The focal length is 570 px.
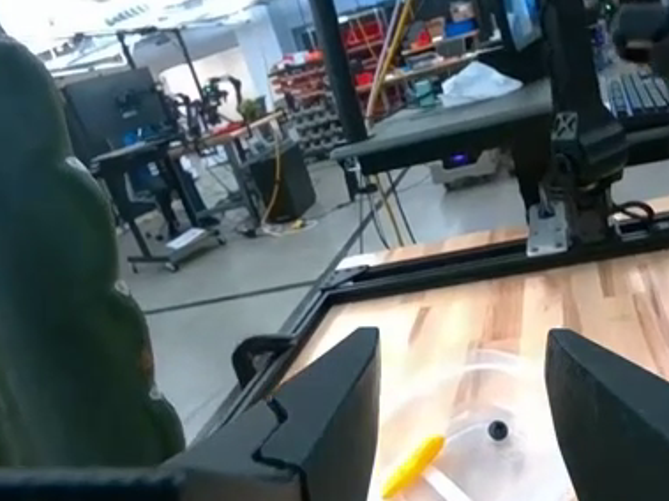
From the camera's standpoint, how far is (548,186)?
26.94 inches

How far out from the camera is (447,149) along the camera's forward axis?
1.084 meters

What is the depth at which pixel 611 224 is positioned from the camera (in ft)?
2.202

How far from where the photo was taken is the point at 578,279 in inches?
25.25

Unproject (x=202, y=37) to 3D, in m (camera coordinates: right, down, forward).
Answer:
(-1.035, -1.699, 4.740)

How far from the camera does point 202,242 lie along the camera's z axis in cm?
468.3

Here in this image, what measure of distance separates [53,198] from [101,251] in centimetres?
1.8

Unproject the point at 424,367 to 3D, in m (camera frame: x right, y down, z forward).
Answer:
(0.094, 0.121, 0.581)

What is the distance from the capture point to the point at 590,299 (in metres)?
0.589

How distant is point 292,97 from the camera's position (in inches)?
175.11

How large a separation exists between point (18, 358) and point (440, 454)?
0.360m

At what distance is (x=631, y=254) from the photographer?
0.648 metres

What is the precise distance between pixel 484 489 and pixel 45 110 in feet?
1.202

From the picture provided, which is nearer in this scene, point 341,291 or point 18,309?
point 18,309

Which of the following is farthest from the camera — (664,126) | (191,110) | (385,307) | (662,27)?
(191,110)

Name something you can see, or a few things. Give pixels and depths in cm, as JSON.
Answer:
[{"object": "small dark berry", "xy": [496, 433], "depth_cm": 43.4}]

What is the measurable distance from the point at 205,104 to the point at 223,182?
2.018 ft
